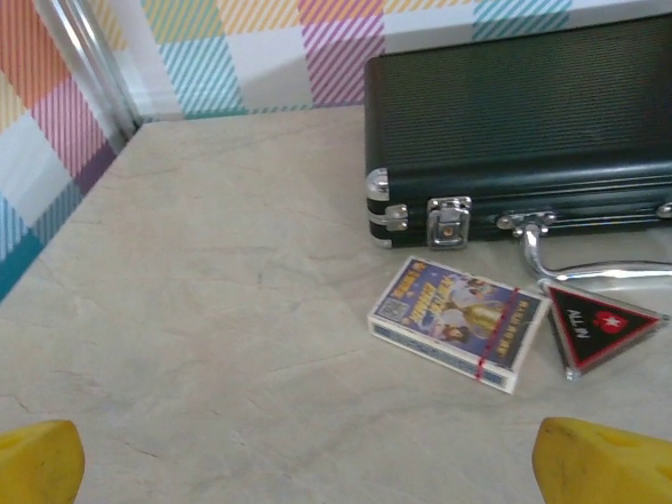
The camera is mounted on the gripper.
sideways offset the small card box near column 456, row 322 vs gripper
A: 3.5 inches right
B: 3.5 inches left
Answer: A
Nearer to the end effector: the red triangular card near column 605, row 328 or the black case near column 527, row 125?
A: the red triangular card
B: the black case
Answer: A
How much more must the gripper move forward for its fingers to be level with the small card box near column 456, row 322?
A: 6.0 inches
B: 12.7 inches
Answer: A
